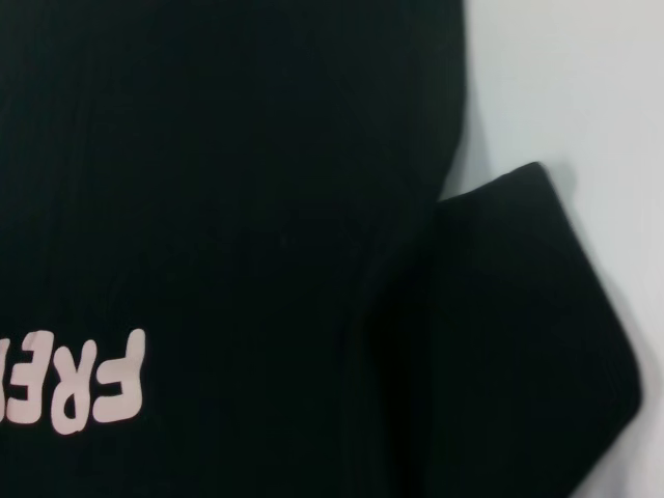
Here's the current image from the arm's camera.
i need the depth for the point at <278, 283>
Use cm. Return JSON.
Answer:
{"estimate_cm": 30.1}
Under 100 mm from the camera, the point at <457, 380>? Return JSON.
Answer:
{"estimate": false}
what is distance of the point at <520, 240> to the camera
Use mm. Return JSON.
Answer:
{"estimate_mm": 246}
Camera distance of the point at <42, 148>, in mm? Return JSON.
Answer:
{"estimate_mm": 445}
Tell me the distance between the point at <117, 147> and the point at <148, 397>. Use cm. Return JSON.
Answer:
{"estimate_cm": 16.7}
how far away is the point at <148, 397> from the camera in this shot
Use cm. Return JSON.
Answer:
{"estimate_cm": 32.1}
